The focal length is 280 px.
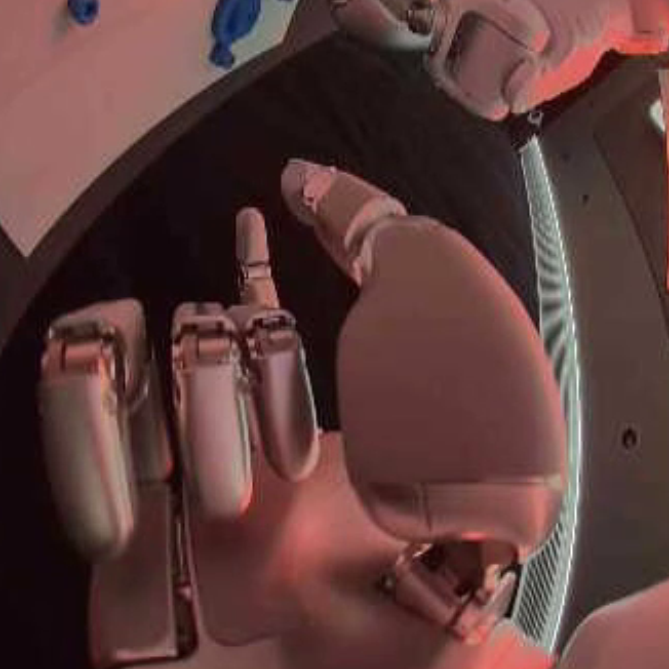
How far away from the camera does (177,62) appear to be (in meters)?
0.161

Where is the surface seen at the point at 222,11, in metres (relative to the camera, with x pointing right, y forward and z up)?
(-0.095, 0.151, 0.214)

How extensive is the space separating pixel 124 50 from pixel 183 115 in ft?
0.507

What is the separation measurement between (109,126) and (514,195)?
2.183 metres

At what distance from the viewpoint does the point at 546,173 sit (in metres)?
1.741

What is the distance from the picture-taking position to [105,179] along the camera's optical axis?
185 mm

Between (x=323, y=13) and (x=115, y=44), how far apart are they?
1.387 ft

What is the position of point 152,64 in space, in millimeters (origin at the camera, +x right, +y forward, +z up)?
(-140, 137, 159)

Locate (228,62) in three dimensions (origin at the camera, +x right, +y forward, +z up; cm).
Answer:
(-10.5, 20.2, 21.1)

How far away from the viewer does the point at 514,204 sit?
1.586m

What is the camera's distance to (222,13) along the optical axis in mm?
152

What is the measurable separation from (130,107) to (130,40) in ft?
0.181

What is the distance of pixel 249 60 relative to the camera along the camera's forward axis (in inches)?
10.95

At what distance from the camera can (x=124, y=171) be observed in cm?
20.6

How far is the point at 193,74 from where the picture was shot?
7.65 inches

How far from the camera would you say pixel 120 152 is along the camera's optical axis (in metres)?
0.170
